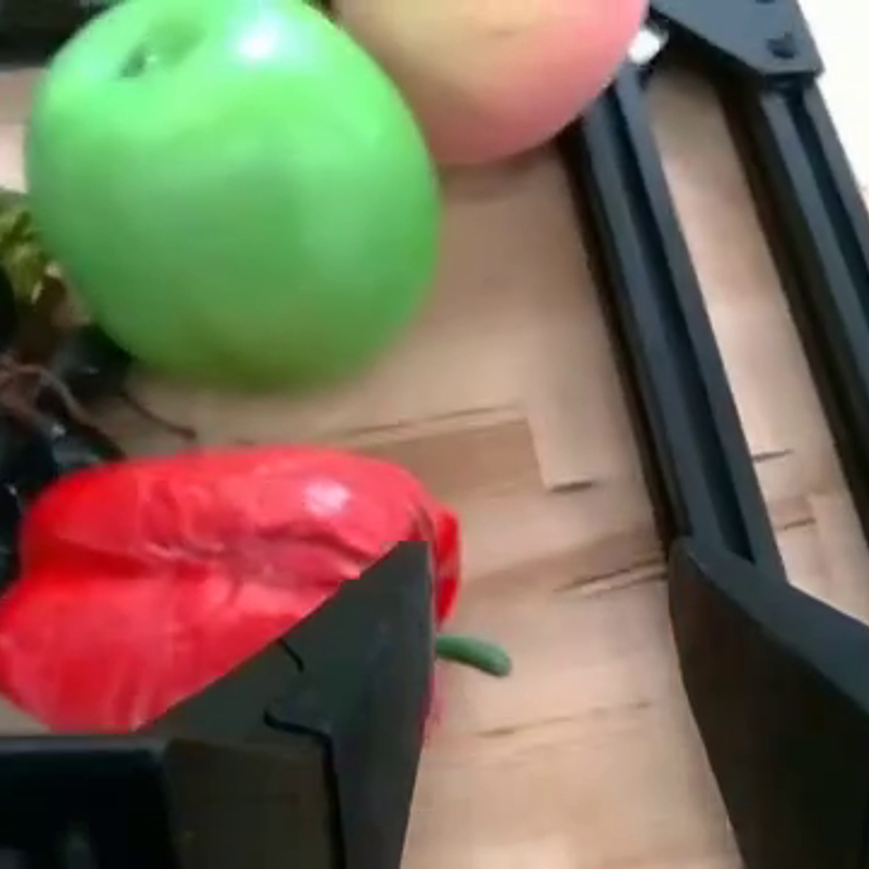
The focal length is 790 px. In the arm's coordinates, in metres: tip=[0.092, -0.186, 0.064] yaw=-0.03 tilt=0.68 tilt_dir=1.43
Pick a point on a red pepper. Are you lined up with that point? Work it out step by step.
Red pepper: pixel (189, 546)
Spot straight below the gripper: (505, 615)
Gap right in the picture ≈ -0.061 m
Gap up in the picture ≈ 0.007 m
Picture right, in the arm's axes = (cos(yaw), sin(yaw)) = (cos(-0.03), sin(-0.03)) = (1.000, -0.030)
Picture up, in the arm's axes = (-sin(yaw), cos(yaw)) = (0.030, 1.000)
Move = gap right × picture right + gap up × picture up = -0.061 × (1.000, -0.030) + 0.007 × (0.030, 1.000) = (-0.061, 0.009) m
New position = tip + move = (0.092, -0.186) + (-0.061, 0.009) = (0.031, -0.177) m
Length of the move = √((-0.061)² + 0.009²) = 0.062 m
Lined up (within 0.02 m)? 0.062 ≥ 0.02, so no
